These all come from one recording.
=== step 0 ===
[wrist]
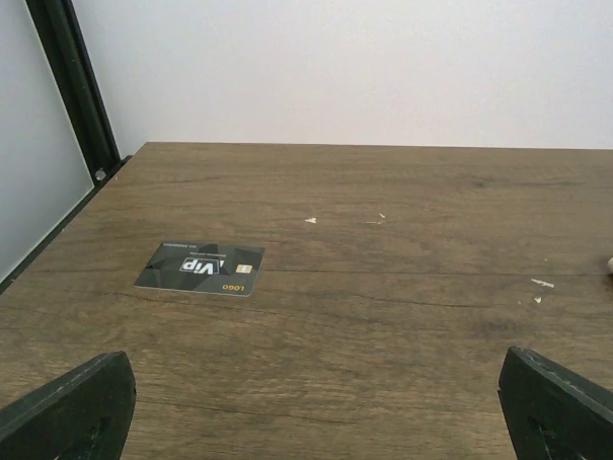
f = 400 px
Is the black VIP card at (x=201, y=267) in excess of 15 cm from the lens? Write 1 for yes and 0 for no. 1
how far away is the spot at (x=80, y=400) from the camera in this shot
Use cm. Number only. 7.5
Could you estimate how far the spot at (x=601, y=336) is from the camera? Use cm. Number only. 23.9
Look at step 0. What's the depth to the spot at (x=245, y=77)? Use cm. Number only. 44.0
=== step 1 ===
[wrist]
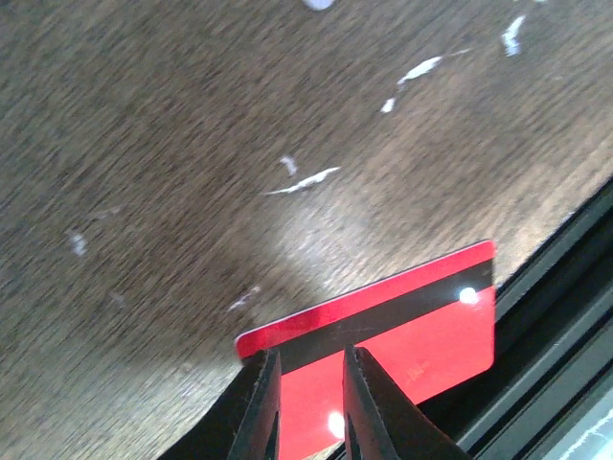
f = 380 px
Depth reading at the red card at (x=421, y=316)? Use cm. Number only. 12.0
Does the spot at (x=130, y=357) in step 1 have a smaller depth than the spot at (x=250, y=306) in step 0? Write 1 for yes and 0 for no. 1
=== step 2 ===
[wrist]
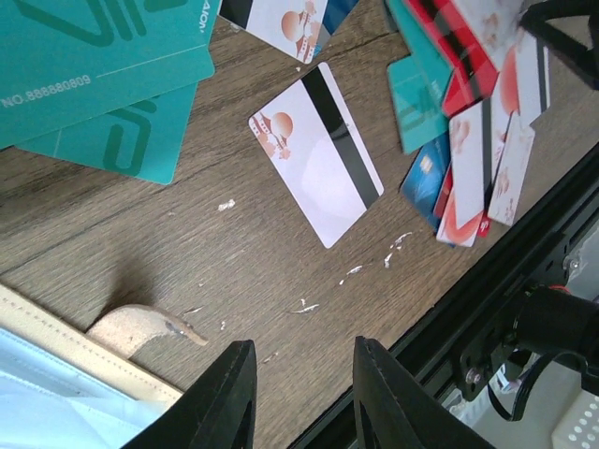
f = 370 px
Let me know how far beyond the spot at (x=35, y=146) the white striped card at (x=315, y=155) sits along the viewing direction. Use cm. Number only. 6.8
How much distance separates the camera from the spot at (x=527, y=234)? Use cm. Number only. 36.1
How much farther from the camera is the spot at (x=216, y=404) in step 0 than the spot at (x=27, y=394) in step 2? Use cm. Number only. 7.6
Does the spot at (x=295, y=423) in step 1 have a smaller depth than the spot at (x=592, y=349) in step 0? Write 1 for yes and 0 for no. 1
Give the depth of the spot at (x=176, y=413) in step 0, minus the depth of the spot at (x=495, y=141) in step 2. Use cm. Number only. -8.1
